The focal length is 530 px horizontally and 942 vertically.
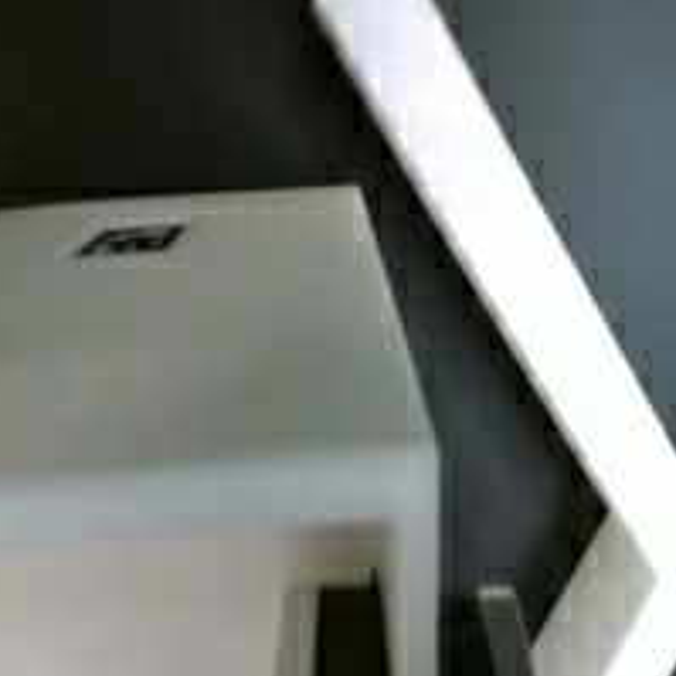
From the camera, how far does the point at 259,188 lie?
0.174m

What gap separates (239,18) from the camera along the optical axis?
16.6 cm

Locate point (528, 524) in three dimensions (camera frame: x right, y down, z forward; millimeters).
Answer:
(72, 40, 200)

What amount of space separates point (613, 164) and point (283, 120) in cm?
11.3

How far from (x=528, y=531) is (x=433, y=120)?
4.07 inches

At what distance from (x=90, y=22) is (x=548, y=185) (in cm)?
14.9

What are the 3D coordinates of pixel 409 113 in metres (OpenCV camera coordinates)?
(0.019, -0.034, 0.144)

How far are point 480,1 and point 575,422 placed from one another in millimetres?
80

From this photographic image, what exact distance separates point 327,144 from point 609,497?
10.9 centimetres

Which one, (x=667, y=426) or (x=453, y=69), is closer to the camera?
(x=453, y=69)

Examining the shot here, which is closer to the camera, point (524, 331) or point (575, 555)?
point (524, 331)

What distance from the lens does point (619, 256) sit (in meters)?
0.188

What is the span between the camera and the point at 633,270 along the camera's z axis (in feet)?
0.619

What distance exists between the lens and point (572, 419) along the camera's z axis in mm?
161

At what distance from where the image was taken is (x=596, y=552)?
0.198 m

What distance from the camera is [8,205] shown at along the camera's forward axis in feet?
0.554

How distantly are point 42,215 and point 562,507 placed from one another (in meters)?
0.181

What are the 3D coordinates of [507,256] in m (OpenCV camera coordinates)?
(0.049, -0.013, 0.152)

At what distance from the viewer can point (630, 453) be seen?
0.164m

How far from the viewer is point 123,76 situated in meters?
0.166
